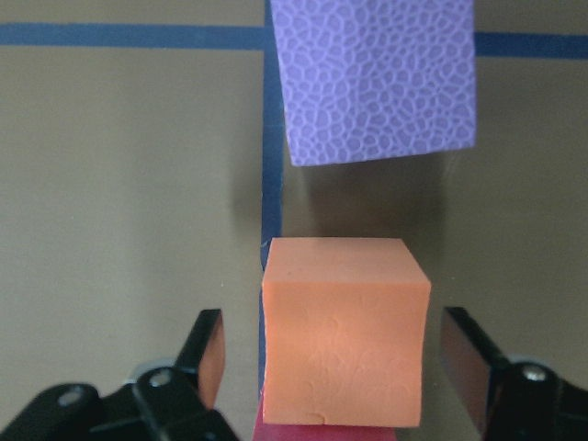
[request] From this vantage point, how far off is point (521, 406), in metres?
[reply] I'd say 0.089 m.
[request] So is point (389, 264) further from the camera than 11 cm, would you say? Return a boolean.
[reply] True
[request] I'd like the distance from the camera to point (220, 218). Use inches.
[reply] Point (220, 218) sits about 8.3 in away.
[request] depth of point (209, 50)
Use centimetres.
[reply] The depth is 19.3 cm.
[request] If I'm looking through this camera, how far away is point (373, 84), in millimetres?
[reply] Approximately 130 mm.
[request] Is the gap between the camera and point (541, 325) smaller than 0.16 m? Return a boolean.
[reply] False
